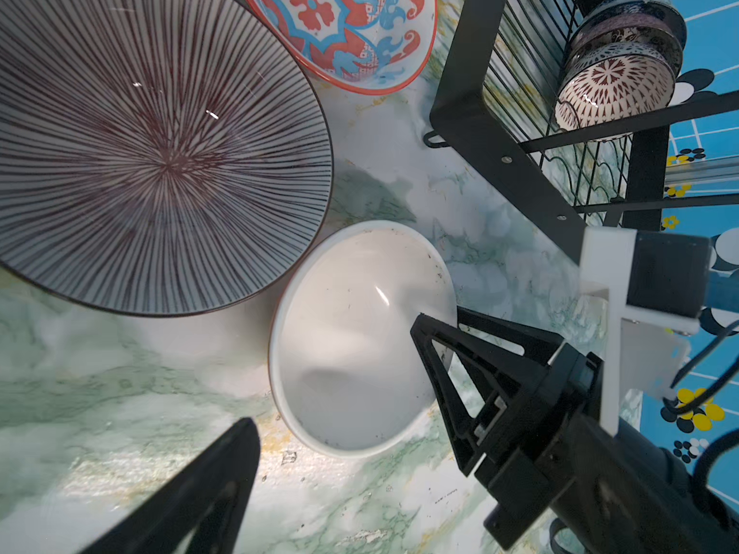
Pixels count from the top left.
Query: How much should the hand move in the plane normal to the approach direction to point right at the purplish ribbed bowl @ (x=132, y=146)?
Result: left by 12.3 cm, up by 6.3 cm
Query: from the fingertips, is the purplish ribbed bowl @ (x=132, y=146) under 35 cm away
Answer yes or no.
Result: yes
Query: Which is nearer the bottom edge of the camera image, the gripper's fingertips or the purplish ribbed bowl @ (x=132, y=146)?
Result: the gripper's fingertips
